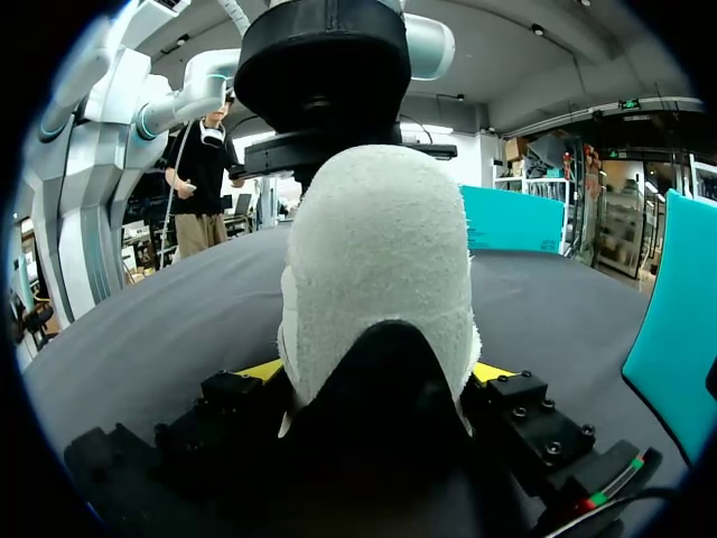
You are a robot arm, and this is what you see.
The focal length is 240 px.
Give me the range from the camera to the surface at (525, 195).

approximately 43 centimeters

Distance, the surface at (379, 193) to the surface at (372, 231)?

approximately 1 centimeter

What's the 3D distance the surface at (542, 368) to the surface at (525, 195)?

approximately 44 centimeters

Is the surface at (542, 368) nearer the camera than the surface at (421, 277), or is it the reverse?

the surface at (421, 277)

Distance of the surface at (469, 138) from the lens?

approximately 434 centimeters

Depth estimate for the surface at (379, 193), please.

approximately 6 centimeters

Give the depth of the surface at (422, 305) relative to the camera.

approximately 6 centimeters

